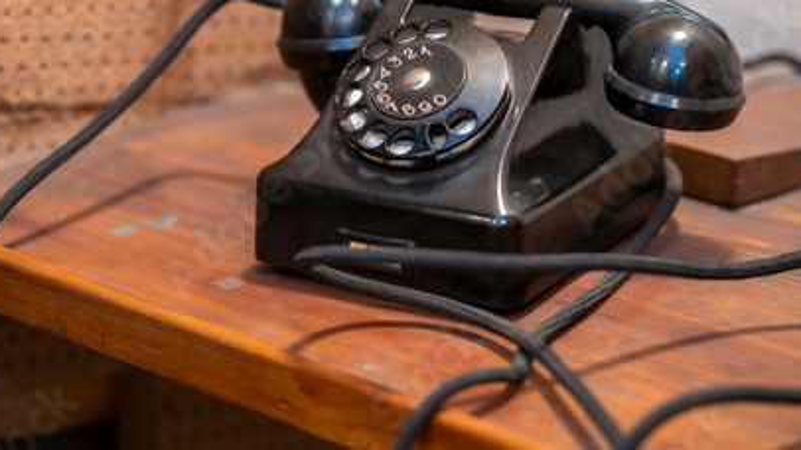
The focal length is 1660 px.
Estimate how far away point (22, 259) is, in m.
0.862
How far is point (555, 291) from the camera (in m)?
0.830
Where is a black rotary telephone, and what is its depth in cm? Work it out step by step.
Location: (482, 113)
Edges: (261, 172), (738, 74)
Apparent size = √((738 - 261)² + (172 - 74)²) = 487 px
True size ≈ 24.5 cm
Distance from the camera = focal length · true size / apparent size = 1660 · 24.5 / 487 = 83.5 cm
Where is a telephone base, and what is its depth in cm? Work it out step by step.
Location: (458, 229)
Edges: (257, 229), (655, 206)
Apparent size = √((655 - 257)² + (229 - 206)²) = 399 px
True size ≈ 19.6 cm
Distance from the camera = focal length · true size / apparent size = 1660 · 19.6 / 399 = 81.5 cm
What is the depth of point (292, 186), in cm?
82.3
